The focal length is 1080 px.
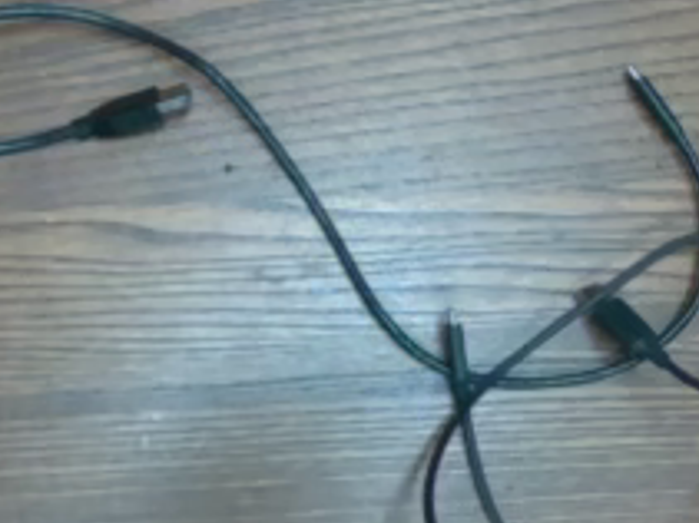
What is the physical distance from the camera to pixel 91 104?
453mm

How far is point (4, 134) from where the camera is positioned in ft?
1.475

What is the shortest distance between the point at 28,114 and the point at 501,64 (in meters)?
0.193

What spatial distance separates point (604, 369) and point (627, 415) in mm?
22

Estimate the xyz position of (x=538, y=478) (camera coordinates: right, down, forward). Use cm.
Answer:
(7.9, 9.0, 43.8)

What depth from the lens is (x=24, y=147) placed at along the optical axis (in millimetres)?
448

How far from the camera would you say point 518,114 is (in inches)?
18.16

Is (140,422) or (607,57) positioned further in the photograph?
(607,57)

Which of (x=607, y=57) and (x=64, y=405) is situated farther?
(x=607, y=57)

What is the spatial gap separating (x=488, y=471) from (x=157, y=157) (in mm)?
185

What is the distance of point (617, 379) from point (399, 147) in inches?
5.26

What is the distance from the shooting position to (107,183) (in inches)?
17.66

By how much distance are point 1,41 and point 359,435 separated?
211mm

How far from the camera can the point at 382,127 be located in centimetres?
45.7

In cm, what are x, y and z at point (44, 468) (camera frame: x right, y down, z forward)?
(-11.8, 8.1, 43.0)

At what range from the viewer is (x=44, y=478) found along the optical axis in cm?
42.9

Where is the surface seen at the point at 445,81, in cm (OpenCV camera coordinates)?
(4.2, -7.5, 46.2)

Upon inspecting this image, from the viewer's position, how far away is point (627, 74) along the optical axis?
466 mm

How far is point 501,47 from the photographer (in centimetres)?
46.5

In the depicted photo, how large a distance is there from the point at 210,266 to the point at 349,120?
83 millimetres
